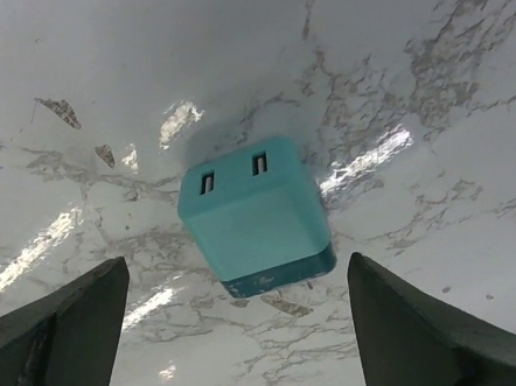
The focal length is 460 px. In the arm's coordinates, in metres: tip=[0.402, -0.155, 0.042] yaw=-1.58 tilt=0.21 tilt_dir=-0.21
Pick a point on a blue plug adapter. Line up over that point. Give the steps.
Blue plug adapter: at (250, 208)
Where the gripper would land: (234, 264)
Offset right in the image ≈ 0.005 m
Offset up in the image ≈ 0.024 m
Image right, in the arm's axes = (cos(yaw), sin(yaw)) = (cos(-1.58), sin(-1.58)) = (-0.009, -1.000)
Image up, in the arm's axes = (-sin(yaw), cos(yaw)) = (1.000, -0.009)
Move = offset right * image right + offset up * image up = 0.005 * (-0.009, -1.000) + 0.024 * (1.000, -0.009) = (0.024, -0.005) m
Goal = tip + move = (0.402, -0.155) + (0.024, -0.005) = (0.426, -0.160) m
Length of the move = sqrt(0.024^2 + (-0.005)^2) = 0.025 m
Lined up already (within 0.02 m)? 0.025 >= 0.02, so no
